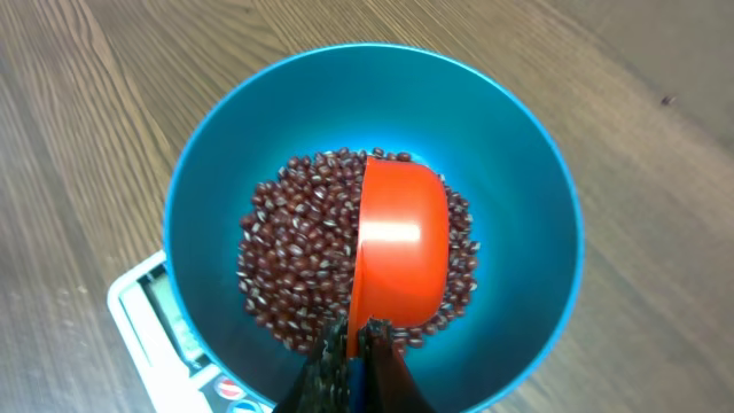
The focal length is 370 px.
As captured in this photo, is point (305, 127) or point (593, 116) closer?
point (305, 127)

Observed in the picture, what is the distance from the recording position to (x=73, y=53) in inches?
11.91

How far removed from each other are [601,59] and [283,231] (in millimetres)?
325

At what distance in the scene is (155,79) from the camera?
0.972 feet

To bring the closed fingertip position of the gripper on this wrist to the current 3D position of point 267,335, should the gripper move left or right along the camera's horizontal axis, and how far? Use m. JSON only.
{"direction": "left", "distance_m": 0.043}

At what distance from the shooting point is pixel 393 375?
65 millimetres

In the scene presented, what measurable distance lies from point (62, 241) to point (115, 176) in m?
0.053

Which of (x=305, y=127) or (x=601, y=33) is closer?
(x=305, y=127)

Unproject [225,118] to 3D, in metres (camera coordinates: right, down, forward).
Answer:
(-0.063, -0.039, 0.169)

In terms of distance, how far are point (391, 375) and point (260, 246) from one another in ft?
0.446

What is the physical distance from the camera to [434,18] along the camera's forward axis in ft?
1.119

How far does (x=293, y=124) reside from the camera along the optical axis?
8.06 inches

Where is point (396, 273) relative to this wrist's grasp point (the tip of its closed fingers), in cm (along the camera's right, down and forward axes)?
(1.0, -1.4, 1.9)

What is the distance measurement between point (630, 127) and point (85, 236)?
0.414 meters

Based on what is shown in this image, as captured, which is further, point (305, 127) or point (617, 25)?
point (617, 25)

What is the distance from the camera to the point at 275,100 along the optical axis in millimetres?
187

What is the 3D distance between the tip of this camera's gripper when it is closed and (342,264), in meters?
0.094

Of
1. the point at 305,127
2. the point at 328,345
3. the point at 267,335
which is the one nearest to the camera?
the point at 328,345

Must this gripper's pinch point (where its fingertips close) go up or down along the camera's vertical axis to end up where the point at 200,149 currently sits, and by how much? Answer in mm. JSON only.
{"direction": "up", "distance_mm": 59}

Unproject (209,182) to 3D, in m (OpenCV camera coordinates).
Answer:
(-0.070, -0.010, 0.168)

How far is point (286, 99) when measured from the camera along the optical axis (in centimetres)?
19.0

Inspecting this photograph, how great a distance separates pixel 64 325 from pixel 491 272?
0.250 metres

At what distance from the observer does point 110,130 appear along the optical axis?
0.276m

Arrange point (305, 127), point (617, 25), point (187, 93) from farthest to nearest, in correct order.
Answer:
point (617, 25)
point (187, 93)
point (305, 127)

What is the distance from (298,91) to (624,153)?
10.27 inches

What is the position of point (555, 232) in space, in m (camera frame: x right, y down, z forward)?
(0.083, 0.012, 0.160)

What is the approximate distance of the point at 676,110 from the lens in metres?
0.312
